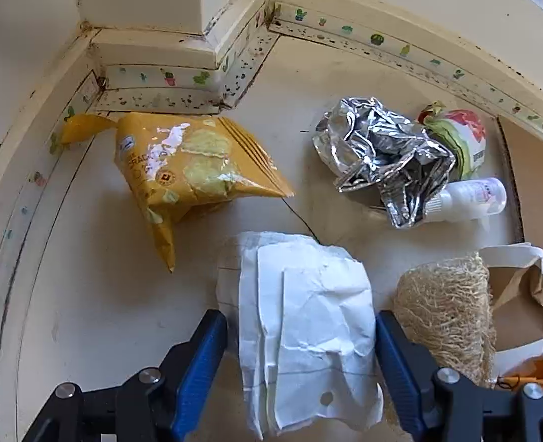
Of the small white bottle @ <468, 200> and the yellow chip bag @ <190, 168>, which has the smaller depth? the yellow chip bag
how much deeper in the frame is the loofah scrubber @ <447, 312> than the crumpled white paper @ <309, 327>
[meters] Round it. 0.02m
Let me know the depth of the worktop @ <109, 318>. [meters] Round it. 0.15m
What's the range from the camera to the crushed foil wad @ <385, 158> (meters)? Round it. 0.16m
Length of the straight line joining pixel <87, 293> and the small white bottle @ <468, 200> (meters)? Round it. 0.23m
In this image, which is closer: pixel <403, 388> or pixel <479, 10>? pixel <403, 388>
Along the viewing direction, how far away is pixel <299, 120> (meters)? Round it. 0.21m
